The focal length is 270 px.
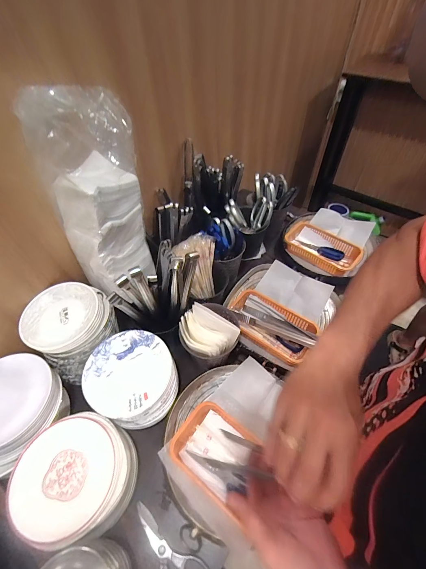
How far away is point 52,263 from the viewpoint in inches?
23.95

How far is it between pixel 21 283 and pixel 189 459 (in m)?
0.507

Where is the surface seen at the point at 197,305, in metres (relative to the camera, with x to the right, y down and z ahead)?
(-0.034, 0.046, 0.573)

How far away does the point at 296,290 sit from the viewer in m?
0.789

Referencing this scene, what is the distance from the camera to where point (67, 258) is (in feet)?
2.073

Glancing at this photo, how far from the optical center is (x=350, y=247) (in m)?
0.844

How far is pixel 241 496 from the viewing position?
0.492 metres

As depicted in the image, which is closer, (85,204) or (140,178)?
(85,204)

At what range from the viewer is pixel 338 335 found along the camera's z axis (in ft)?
1.057

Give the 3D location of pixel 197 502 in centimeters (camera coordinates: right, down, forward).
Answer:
(-2.9, 40.6, 49.7)

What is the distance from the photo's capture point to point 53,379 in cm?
55.7

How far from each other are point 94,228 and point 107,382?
1.021ft

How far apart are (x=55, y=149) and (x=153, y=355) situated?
0.420 meters

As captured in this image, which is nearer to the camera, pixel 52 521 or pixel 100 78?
pixel 52 521

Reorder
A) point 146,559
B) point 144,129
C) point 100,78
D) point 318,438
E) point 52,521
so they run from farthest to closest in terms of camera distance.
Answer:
point 144,129 > point 100,78 > point 146,559 > point 52,521 > point 318,438

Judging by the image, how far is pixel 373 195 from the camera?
1638 millimetres

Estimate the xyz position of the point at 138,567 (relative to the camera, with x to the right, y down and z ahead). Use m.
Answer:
(-0.136, 0.515, 0.485)

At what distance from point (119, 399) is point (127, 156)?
0.470 metres

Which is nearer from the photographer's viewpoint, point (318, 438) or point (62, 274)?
point (318, 438)

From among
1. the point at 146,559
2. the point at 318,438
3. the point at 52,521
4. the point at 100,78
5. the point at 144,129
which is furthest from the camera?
the point at 144,129

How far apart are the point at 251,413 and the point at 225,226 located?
49.4cm

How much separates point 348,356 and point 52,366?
58.7 centimetres

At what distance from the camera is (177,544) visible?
490 millimetres
